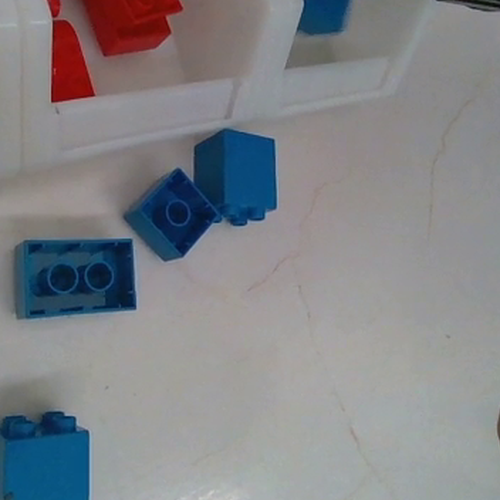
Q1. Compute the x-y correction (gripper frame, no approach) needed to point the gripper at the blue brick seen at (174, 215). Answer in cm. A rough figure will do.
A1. Left: 2 cm / down: 5 cm.

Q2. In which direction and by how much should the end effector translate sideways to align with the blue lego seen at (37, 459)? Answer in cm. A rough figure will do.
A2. Left: 7 cm.

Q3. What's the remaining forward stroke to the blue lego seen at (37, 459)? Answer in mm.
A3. 74 mm.

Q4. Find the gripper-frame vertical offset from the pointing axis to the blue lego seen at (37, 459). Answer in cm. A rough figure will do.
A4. Down: 10 cm.

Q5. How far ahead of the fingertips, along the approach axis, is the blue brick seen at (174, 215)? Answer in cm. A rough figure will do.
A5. 17 cm.

